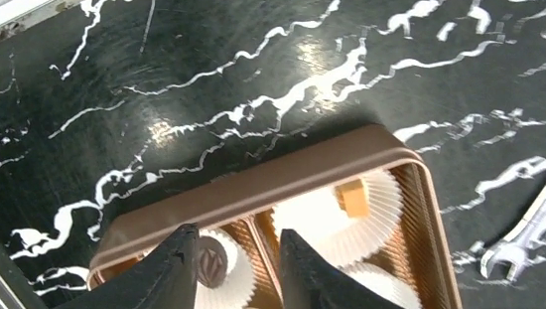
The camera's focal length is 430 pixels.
A straight line from the tan chunk at 348,197 to the box at 426,231 would be 4.9 centimetres long.
Of the spot at 493,261 and the tan chunk at 348,197, the one in front from the camera's view is the tan chunk at 348,197.
The camera sees the spot at 277,22 at a depth of 25.4 centimetres.
Along the camera's viewing axis, the box at 426,231 is 25.6 centimetres out.
The distance of the spot at 493,261 from the spot at 408,208 is about 10.2 centimetres.
The real-world distance between the spot at 193,101 and the spot at 277,22 is approximately 6.8 centimetres.
The straight-line distance between the spot at 194,147 and the spot at 362,273 is 13.7 centimetres.
From where the picture was taken, the spot at 194,147 is about 27.2 centimetres away.
